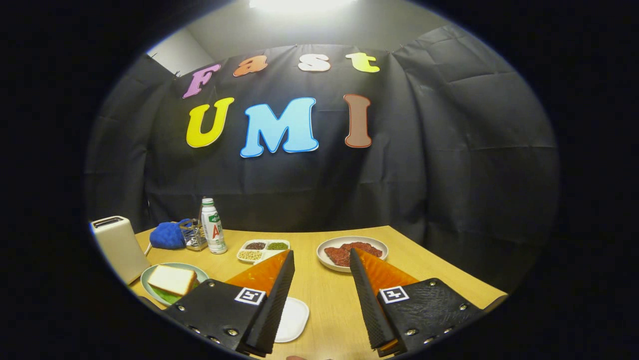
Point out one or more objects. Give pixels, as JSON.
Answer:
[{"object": "green plate", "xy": [145, 280]}, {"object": "toaster", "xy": [118, 247]}]

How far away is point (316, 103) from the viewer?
2.158 ft

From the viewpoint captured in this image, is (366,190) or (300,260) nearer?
(300,260)

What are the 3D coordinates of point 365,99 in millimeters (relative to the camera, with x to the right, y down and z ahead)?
(199, -484, 669)

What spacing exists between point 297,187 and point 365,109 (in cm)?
51.8

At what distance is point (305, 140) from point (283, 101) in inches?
10.16

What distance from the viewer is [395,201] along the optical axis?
0.71 m

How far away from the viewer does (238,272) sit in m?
0.33

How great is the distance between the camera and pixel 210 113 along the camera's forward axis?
0.63m

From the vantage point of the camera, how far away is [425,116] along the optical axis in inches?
25.15

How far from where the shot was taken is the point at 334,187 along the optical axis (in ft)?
2.28

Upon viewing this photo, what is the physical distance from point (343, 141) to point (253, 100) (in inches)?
19.90

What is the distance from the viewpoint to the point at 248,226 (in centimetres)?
66.6

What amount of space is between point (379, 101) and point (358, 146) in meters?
0.31

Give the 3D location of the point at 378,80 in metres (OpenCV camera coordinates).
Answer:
(0.290, -0.659, 0.670)

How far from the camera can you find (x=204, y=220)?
390 mm

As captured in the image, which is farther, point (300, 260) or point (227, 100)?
point (227, 100)

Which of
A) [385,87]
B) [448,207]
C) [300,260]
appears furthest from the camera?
[385,87]
